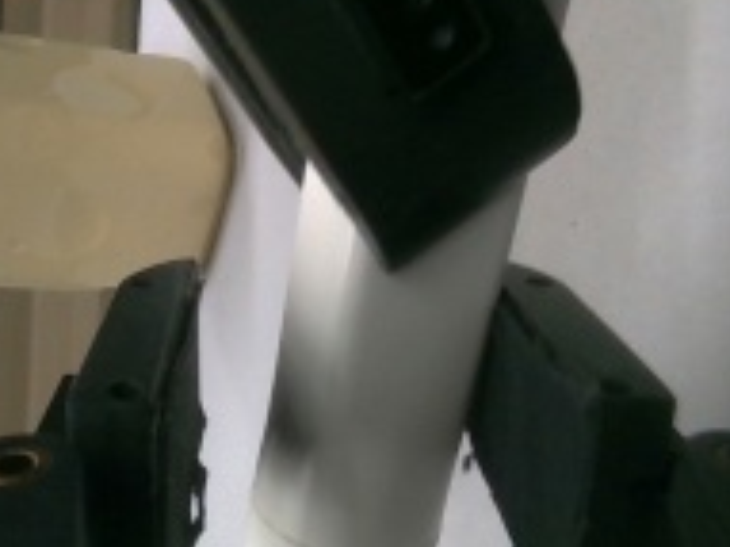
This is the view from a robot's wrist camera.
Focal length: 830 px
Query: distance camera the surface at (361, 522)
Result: Around 0.097 meters.
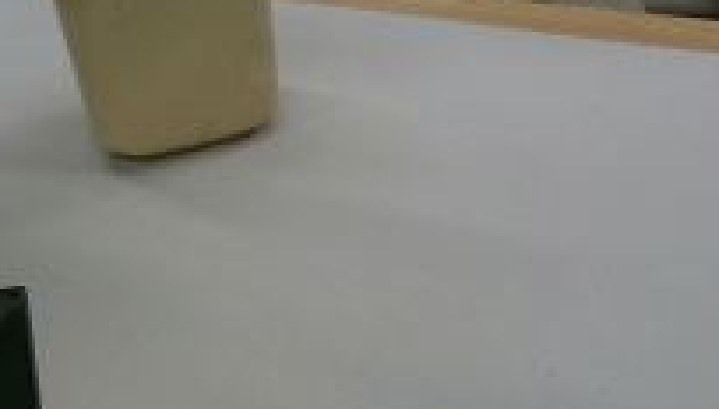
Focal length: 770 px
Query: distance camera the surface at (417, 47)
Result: Around 0.407 meters.
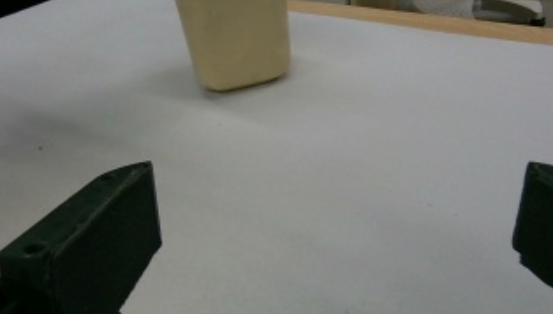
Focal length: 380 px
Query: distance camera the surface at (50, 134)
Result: Around 0.308 meters.
